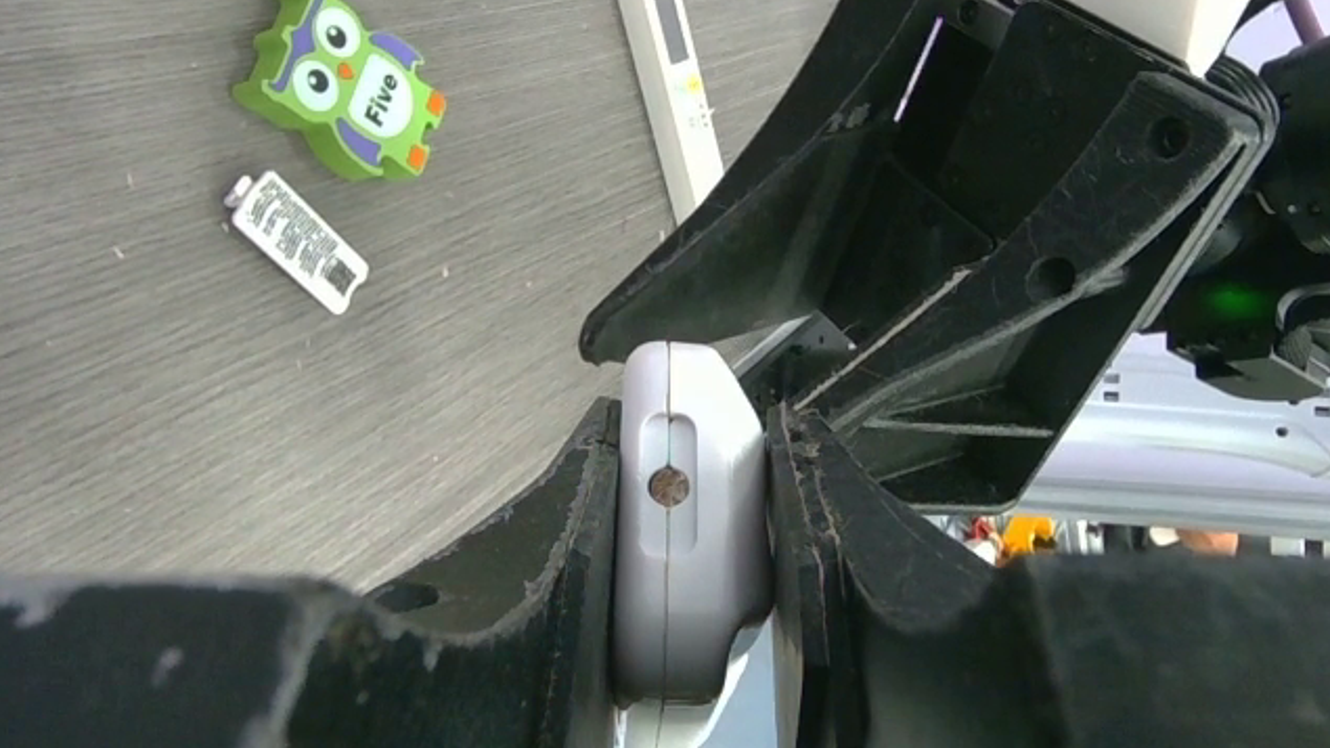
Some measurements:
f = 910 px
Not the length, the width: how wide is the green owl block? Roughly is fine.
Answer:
0.05 meters
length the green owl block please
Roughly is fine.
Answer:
0.07 meters
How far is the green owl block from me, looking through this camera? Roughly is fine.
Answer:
0.32 meters
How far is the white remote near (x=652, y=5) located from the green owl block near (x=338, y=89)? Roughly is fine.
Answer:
0.21 meters
